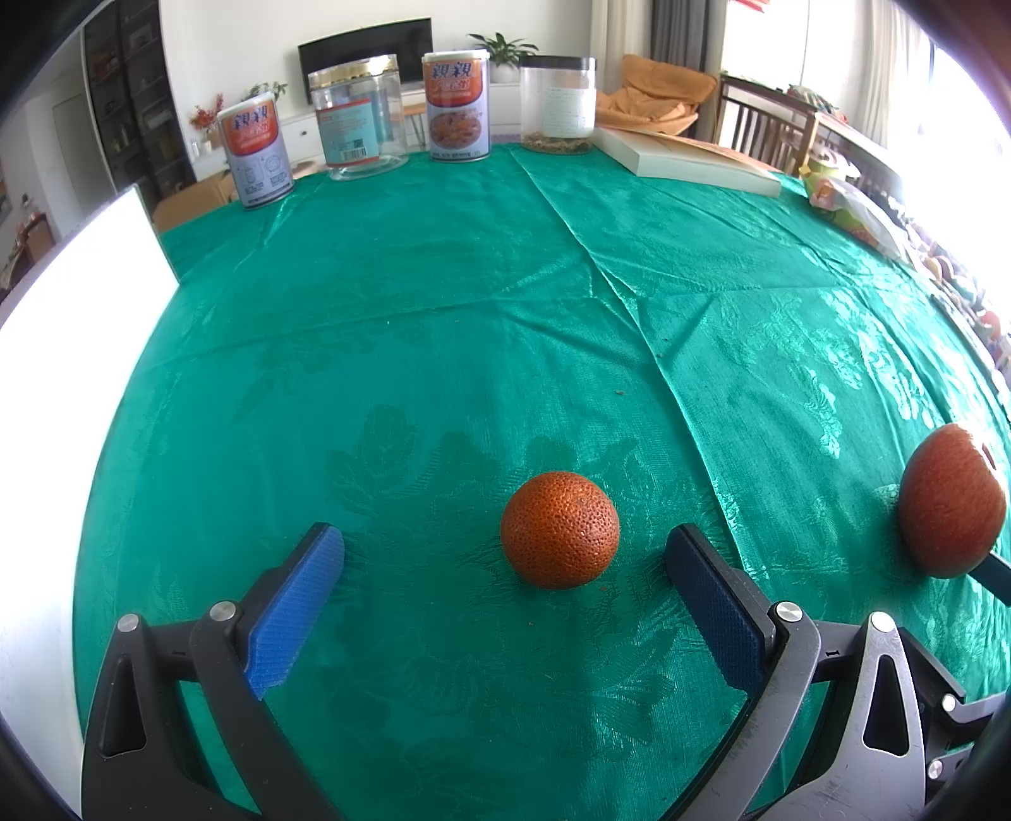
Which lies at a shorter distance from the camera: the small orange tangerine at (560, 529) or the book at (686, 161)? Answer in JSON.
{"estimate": "small orange tangerine"}
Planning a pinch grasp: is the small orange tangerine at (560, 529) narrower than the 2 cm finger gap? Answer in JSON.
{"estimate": false}
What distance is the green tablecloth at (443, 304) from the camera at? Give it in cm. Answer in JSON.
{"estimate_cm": 18.0}
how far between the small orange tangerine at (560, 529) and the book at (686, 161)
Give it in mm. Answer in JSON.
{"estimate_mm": 389}
